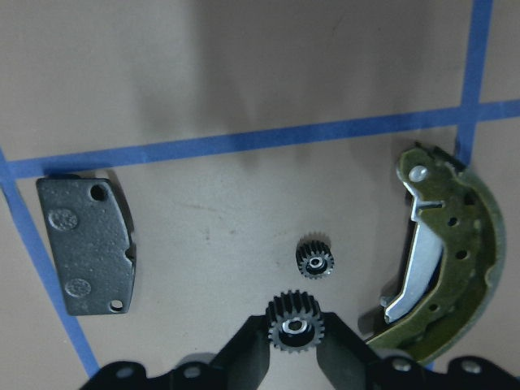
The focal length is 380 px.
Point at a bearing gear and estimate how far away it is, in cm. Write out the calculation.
Pixel: (293, 313)
Opposite edges: (268, 323), (322, 317)
Size in the image = √((322 − 268)² + (323 − 317)²) = 54 px
Real size ≈ 2.0 cm
Distance = focal length × real size ÷ size in the image = 380 × 2.0 ÷ 54 = 14.1 cm
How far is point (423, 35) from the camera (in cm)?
17.7
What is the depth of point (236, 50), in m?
0.172
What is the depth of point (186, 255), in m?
0.223
